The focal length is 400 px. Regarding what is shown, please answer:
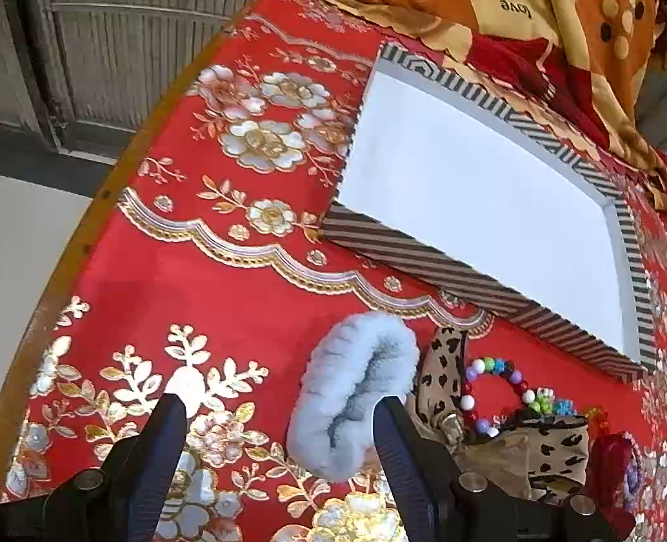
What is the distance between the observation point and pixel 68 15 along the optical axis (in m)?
0.69

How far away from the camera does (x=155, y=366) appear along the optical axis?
0.615 feet

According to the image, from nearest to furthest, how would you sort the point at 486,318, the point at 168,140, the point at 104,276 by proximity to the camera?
the point at 104,276 → the point at 168,140 → the point at 486,318

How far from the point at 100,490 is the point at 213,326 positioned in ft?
0.48

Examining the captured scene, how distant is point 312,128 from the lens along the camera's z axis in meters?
0.30

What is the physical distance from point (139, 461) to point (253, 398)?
0.12 meters

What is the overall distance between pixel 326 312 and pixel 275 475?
9.7 centimetres

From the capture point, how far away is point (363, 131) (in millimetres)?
314

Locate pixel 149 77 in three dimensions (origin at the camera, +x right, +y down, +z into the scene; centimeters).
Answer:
(-46.6, -53.1, 88.9)

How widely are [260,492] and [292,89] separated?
12.02 inches

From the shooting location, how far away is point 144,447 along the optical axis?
82mm

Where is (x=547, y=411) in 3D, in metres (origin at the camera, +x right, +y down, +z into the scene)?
(0.155, 0.093, 0.239)

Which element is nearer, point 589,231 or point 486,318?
point 486,318

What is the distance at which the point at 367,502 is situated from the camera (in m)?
0.19

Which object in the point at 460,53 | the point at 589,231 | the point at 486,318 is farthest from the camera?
the point at 460,53

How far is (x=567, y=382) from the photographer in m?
0.27

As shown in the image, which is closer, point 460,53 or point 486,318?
point 486,318

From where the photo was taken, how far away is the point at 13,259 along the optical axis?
93.2 cm

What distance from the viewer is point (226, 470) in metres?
0.18

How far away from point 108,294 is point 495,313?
9.83 inches

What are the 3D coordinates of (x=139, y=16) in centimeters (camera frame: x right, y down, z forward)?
(-42.5, -62.1, 71.9)

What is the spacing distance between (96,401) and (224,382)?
69 mm

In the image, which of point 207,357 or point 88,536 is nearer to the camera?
point 88,536
